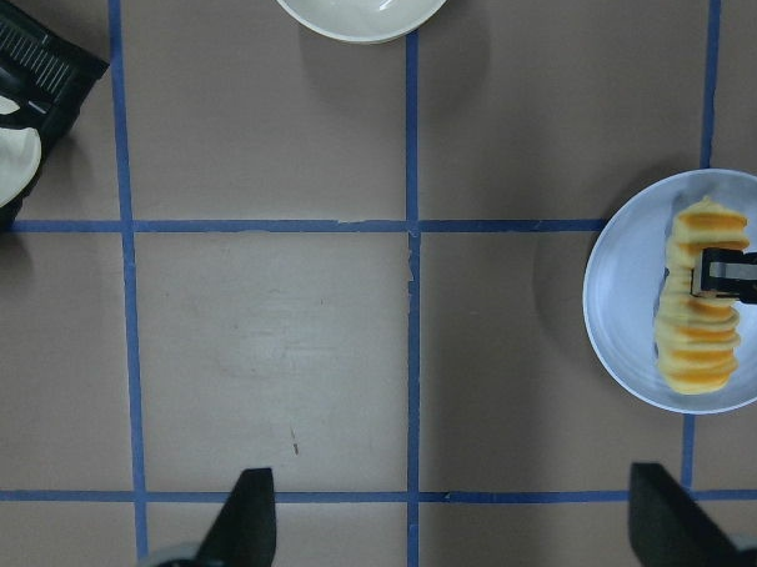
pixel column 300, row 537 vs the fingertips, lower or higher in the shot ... Lower
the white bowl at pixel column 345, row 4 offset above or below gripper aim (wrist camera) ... 0.231 m up
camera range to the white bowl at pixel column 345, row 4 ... 0.454 m
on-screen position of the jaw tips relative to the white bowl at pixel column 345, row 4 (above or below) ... Below
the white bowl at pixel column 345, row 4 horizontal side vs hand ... Left
